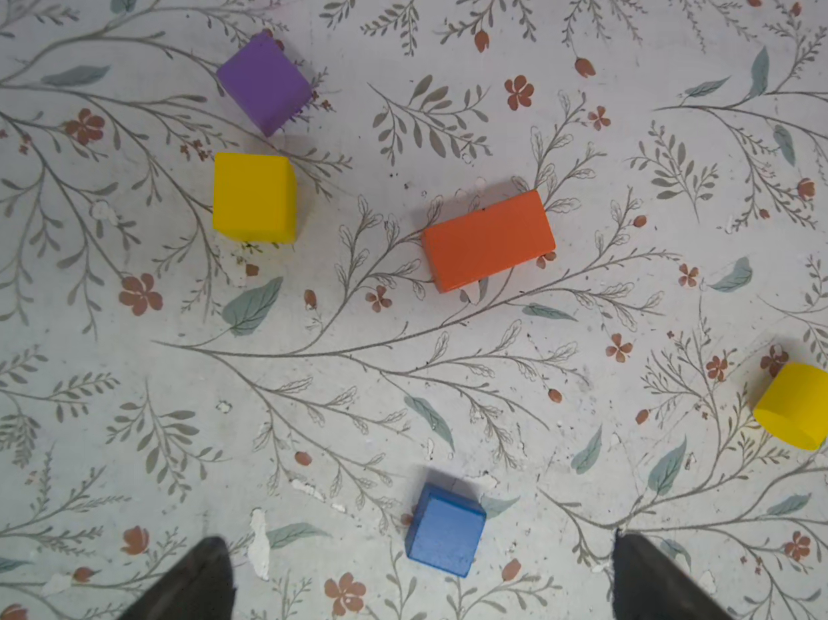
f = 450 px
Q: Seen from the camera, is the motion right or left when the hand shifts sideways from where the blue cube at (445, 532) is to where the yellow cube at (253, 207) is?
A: Left.
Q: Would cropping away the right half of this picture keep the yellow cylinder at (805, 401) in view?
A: No.
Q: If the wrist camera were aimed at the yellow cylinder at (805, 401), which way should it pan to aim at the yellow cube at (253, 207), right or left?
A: Left.
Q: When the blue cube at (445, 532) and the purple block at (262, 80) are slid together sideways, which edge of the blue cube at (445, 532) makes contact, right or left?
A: Left.
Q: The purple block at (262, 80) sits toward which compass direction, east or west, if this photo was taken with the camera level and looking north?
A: West.
